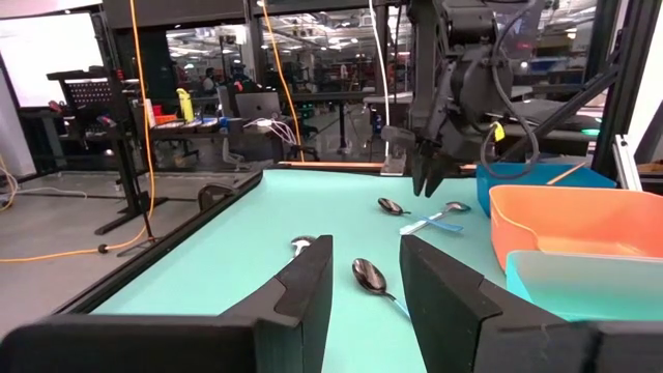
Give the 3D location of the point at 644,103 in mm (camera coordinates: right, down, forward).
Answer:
(574, -161, 615)

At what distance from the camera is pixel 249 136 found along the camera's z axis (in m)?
2.186

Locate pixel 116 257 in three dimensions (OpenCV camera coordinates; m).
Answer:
(-1.431, 0.443, 2.180)

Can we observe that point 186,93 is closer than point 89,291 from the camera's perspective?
No

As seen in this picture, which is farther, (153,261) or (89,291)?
(153,261)

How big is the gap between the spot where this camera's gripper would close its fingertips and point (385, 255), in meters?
0.371

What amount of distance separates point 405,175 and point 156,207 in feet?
9.167

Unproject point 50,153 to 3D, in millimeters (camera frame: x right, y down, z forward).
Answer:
(-3200, -406, 3730)

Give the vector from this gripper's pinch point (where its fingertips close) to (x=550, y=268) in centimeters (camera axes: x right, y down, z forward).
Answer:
(20.6, 6.0, 22.3)

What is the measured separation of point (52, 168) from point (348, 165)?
4.405 m

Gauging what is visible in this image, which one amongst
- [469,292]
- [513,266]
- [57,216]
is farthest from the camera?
[57,216]

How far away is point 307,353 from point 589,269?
0.372m

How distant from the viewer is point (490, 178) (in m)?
0.577

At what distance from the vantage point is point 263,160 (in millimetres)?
2990

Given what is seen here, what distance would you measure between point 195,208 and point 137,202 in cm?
46.1

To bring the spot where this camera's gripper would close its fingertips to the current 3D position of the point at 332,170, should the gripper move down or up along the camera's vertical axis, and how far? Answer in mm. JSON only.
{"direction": "up", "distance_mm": 68}

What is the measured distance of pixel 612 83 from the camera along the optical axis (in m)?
0.608

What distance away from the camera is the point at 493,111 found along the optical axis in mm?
429

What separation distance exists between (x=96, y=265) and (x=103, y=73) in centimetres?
119.8

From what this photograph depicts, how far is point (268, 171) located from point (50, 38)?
3.836 meters

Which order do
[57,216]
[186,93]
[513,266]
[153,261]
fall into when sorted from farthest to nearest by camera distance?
[57,216] → [186,93] → [153,261] → [513,266]

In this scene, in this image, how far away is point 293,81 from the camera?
3585mm

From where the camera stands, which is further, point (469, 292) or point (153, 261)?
point (153, 261)

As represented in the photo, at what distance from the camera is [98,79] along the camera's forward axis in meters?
2.070

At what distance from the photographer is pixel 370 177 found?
0.764 metres

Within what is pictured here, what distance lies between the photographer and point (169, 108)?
8.967 feet

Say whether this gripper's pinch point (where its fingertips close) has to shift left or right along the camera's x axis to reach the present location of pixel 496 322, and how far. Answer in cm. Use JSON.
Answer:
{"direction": "right", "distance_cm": 1.7}
